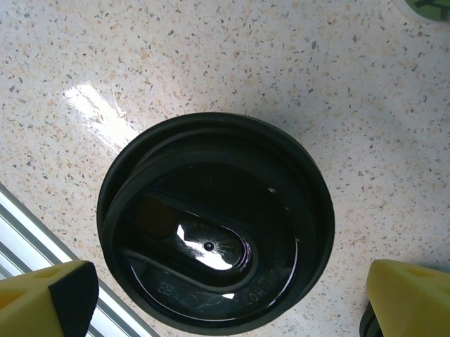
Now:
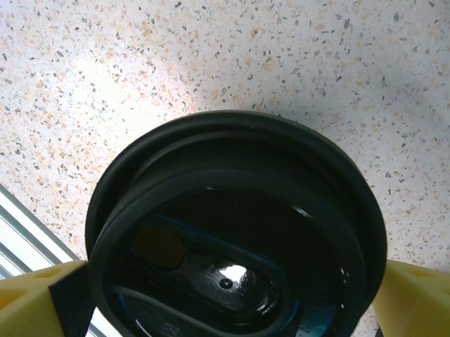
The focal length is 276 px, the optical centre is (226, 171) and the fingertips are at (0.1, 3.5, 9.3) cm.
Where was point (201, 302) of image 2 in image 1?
[190, 262]
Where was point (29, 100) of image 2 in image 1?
[41, 116]
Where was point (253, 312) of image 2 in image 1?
[231, 270]
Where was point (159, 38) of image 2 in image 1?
[155, 61]
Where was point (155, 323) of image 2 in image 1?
[153, 282]
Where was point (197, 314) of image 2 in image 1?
[187, 272]
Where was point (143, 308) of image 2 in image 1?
[144, 269]
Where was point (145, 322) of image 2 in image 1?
[146, 282]
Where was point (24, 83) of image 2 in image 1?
[36, 103]
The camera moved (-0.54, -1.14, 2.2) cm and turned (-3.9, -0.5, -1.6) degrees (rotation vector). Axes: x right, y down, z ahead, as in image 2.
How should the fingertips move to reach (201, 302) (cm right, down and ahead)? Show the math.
Match in image 1: (190, 262)
Lens distortion: small
Without the rotation = (190, 262) rotated by (3.9, 0.5, 1.6) degrees = (191, 241)
Shift in y = 241 − 302 = -61 px
Pixels from centre = 241 − 171 = 70 px
Depth = (focal length × move down − pixels from centre × move ahead) / shift = (276 × (-1.14) − 70 × 2.2) / (-61) = (-314.64 − 154) / (-61) = -468.64 / (-61) = 7.7 cm
Right of the camera = (x − centre x) × depth / focal length = (201 − 226) × 7.7 / 276 = -0.7 cm
Down from the camera = (y − centre y) × depth / focal length = (302 − 171) × 7.7 / 276 = 3.7 cm
From the fingertips = (right, down, depth) − fingertips = (-0.7, 3.7, 7.7) − (0.1, 3.5, 9.3) = (-0.8, 0.2, -1.6) cm
If I closed now, would that point be between the fingertips? yes
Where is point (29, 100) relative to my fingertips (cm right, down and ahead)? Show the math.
Match in image 1: (41, 116)
Lens distortion: small
Without the rotation = (41, 116) rotated by (3.9, 0.5, 1.6) degrees = (43, 91)
Shift in x = 43 − 29 = 14 px
Pixels from centre = 43 − 226 = -183 px
Depth = (focal length × move right − pixels from centre × move ahead) / shift = (276 × (-0.54) − (-183) × 2.2) / 14 = (-149.04 − (-402.6)) / 14 = 253.56 / 14 = 18.1 cm
Right of the camera = (x − centre x) × depth / focal length = (29 − 226) × 18.1 / 276 = -12.9 cm
Down from the camera = (y − centre y) × depth / focal length = (100 − 171) × 18.1 / 276 = -4.7 cm
From the fingertips = (right, down, depth) − fingertips = (-12.9, -4.7, 18.1) − (0.1, 3.5, 9.3) = (-13.0, -8.2, 8.8) cm
If I closed now, would that point be between the fingertips? no
